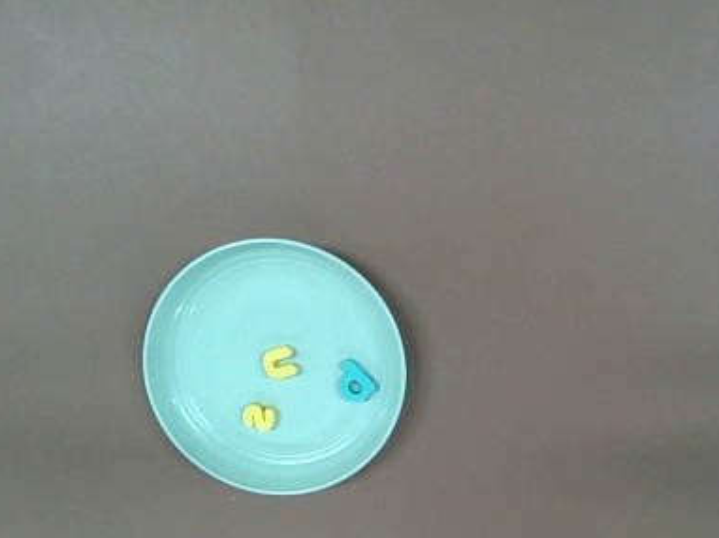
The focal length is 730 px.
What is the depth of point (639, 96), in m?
0.517
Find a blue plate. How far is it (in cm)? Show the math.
Position in the image: (249, 298)
Endpoints: (143, 366), (405, 366)
Size in pixels = 405 − 143 = 262 px
Real size ≈ 20.0 cm
Depth = focal length × real size / size in pixels = 730 × 20.0 / 262 = 55.7 cm
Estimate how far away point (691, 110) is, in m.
0.518
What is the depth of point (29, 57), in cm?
52.2
